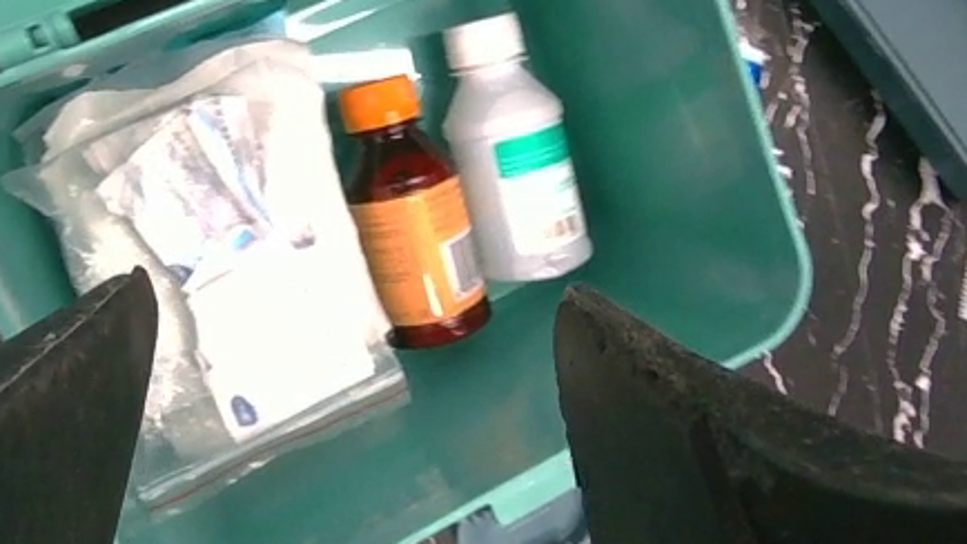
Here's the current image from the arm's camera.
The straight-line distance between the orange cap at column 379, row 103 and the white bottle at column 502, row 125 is five centimetres.
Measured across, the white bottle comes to four centimetres.
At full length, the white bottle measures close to ten centimetres.
